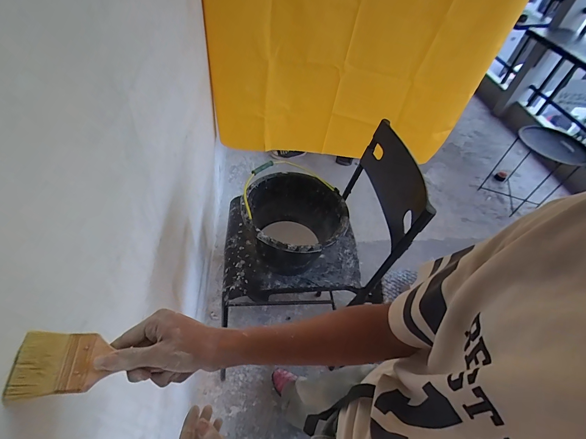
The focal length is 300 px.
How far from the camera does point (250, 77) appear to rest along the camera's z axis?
1351 mm

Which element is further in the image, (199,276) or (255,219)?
(199,276)

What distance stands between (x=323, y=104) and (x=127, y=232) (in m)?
1.270

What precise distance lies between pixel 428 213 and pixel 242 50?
1.064m

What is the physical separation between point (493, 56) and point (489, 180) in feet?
3.186

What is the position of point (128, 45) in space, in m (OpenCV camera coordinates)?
(-0.313, -0.331, 0.571)

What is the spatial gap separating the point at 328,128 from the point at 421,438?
153.9cm

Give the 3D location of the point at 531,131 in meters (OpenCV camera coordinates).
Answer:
(1.428, -0.529, 1.795)

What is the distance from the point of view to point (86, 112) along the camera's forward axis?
0.422m

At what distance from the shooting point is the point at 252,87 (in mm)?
1399

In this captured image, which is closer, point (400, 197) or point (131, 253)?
point (131, 253)

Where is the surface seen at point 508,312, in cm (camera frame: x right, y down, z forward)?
(16.1, 7.0, 22.4)

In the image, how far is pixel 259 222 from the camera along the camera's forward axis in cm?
96.5

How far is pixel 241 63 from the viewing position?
1.309m

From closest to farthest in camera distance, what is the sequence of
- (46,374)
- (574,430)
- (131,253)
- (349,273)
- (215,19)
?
(574,430) < (46,374) < (131,253) < (349,273) < (215,19)

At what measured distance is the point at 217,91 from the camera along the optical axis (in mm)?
1409

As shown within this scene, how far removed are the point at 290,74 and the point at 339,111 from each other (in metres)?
0.313

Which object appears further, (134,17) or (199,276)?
(199,276)

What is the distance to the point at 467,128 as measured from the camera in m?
2.499

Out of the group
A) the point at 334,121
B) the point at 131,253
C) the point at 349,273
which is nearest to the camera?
the point at 131,253

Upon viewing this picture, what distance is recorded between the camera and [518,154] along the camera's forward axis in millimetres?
2346

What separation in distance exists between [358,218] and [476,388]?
5.330 feet

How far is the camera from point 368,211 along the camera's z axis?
5.890 ft
